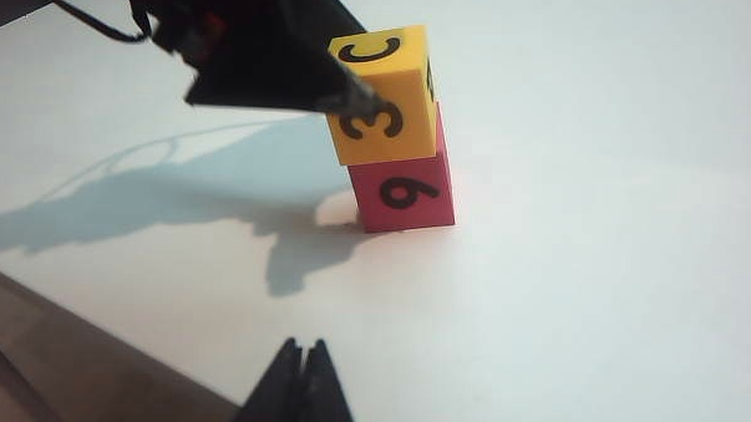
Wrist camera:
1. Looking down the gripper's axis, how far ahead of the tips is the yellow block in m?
0.188
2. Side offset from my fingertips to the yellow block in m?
right 0.020
